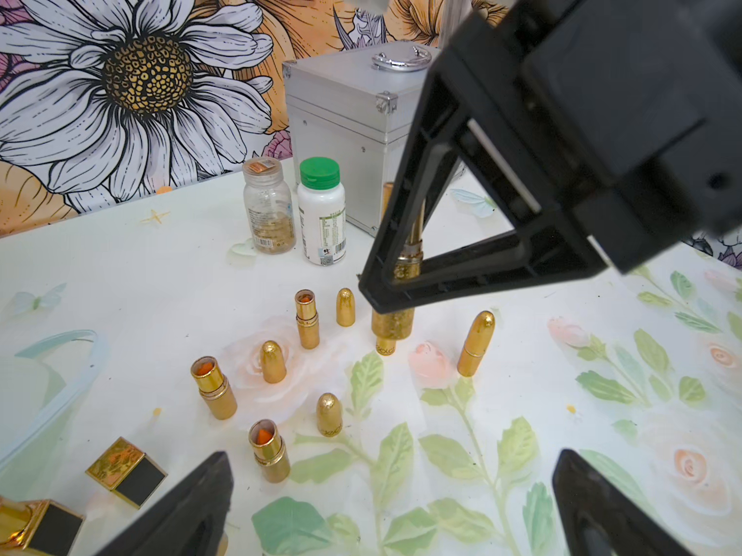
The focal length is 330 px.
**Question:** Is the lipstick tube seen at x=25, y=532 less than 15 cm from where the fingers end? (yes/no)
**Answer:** No.

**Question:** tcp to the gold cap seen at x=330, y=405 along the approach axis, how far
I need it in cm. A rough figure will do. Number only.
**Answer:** 12

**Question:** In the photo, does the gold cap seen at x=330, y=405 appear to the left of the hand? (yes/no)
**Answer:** Yes.

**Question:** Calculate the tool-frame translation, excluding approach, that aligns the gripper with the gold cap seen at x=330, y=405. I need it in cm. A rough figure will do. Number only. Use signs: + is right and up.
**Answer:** -5, -10

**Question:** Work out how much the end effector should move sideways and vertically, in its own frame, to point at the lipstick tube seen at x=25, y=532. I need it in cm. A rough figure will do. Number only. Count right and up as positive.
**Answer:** -20, -10

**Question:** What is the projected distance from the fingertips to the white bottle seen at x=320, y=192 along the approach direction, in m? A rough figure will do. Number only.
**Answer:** 0.28

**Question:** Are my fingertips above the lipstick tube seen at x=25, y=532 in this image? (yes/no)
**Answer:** Yes.

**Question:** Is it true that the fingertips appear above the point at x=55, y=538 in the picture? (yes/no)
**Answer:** Yes.

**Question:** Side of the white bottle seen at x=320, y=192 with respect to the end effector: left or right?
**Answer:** left

